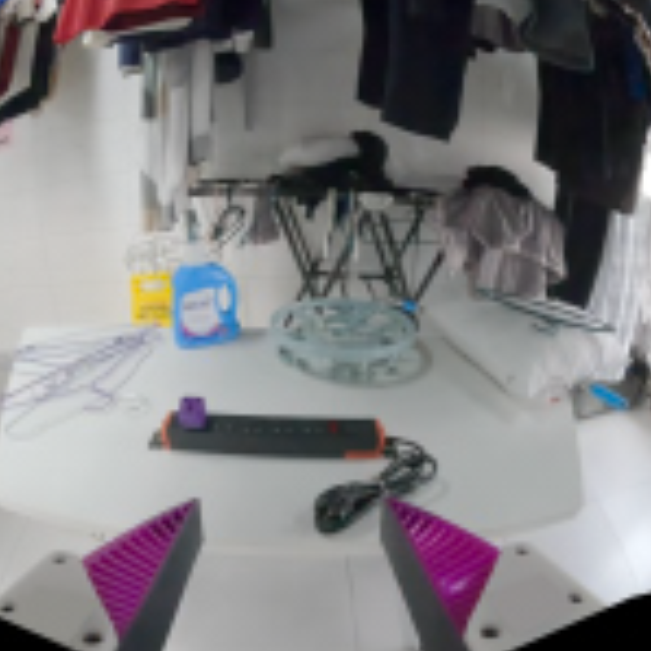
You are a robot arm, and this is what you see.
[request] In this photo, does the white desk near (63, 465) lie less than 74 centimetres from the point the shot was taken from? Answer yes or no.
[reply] Yes
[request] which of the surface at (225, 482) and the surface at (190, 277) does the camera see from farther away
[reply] surface at (190, 277)
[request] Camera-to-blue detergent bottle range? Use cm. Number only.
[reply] 80.0
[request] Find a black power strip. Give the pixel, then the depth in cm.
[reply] (294, 430), 53.6 centimetres
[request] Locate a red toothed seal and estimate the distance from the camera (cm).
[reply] No red toothed seal in this image
